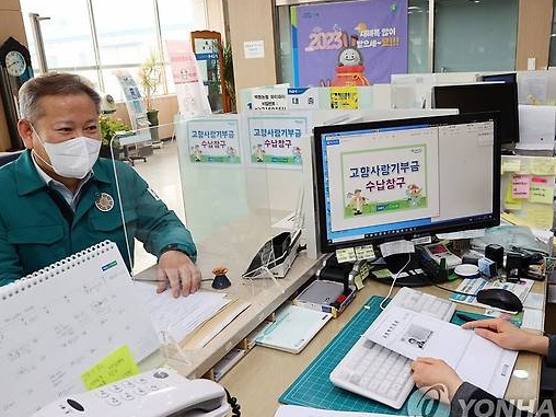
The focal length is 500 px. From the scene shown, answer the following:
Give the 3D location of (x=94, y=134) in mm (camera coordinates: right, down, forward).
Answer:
(-653, -266, 1820)

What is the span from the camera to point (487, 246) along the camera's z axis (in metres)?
1.69

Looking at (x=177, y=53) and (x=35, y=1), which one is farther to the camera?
(x=35, y=1)

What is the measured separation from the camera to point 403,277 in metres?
1.59

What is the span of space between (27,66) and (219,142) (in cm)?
495

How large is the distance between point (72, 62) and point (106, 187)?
7036 millimetres

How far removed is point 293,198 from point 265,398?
1001mm

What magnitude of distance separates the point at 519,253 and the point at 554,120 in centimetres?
116

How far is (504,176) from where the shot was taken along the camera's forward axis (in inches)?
78.1

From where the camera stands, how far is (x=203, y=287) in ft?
5.03

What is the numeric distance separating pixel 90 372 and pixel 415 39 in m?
5.55

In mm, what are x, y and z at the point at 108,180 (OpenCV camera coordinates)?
(-632, -107, 1907)

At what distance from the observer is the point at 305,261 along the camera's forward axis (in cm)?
168

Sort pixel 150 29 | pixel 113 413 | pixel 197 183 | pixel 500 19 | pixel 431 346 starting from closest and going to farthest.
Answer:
pixel 113 413, pixel 431 346, pixel 197 183, pixel 500 19, pixel 150 29

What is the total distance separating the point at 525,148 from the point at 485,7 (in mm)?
3387

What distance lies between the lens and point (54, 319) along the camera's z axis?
853 millimetres

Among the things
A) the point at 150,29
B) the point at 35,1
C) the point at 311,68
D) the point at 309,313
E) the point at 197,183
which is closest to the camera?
the point at 309,313

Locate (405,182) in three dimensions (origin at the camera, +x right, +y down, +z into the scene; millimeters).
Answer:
(416, -86, 1594)

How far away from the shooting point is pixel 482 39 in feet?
17.3

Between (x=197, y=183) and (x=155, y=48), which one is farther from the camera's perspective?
(x=155, y=48)

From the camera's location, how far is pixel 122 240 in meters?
1.88

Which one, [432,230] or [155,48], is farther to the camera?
[155,48]

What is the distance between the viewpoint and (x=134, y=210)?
1.88m
